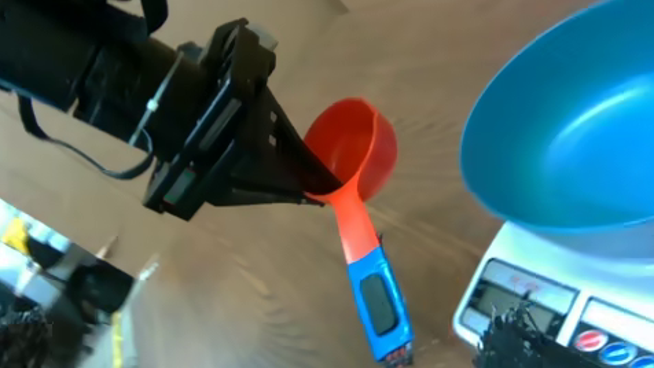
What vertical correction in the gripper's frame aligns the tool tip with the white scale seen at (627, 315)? 10.5 centimeters down.
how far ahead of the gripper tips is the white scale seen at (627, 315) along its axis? 12.3 centimeters.
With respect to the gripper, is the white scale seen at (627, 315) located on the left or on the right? Right.
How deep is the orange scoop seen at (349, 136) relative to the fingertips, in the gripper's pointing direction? 18.8 centimeters.
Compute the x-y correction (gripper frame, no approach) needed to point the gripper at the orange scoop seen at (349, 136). 4.9 centimeters right and 2.2 centimeters down.
